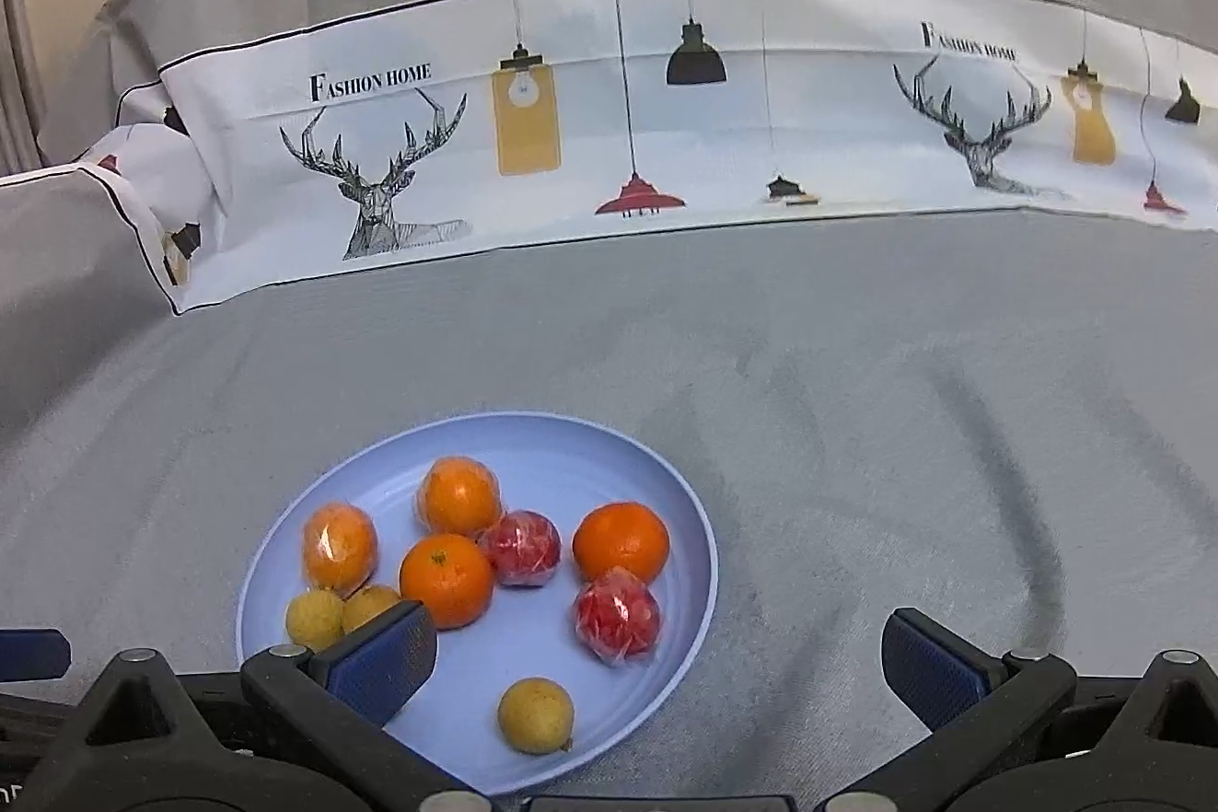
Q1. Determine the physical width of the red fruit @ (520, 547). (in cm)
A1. 3.0 centimetres

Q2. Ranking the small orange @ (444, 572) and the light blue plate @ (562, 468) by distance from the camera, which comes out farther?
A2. the light blue plate

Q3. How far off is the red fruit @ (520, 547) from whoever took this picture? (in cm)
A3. 27.1 centimetres

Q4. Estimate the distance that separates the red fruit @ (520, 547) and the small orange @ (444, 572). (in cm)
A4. 3.3 centimetres

